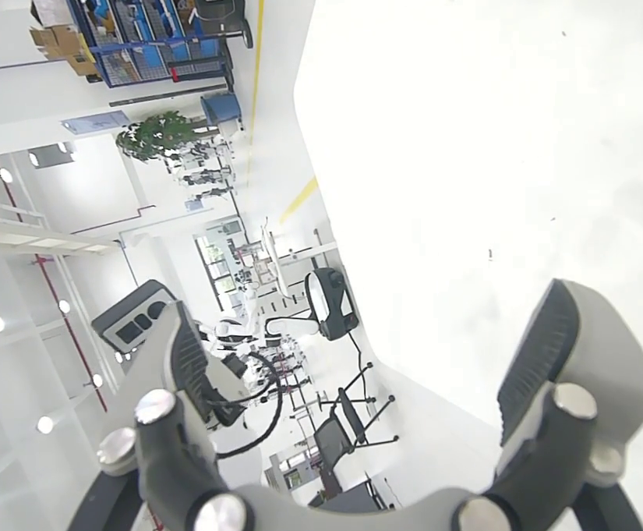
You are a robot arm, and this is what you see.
Q: From the camera, how far is the spot at column 61, row 126?
A: Approximately 4693 mm
Q: Find the depth of the spot at column 630, row 358.
A: Approximately 69 mm
Q: How far is the spot at column 160, row 359 from where the picture was taken?
A: Approximately 101 mm
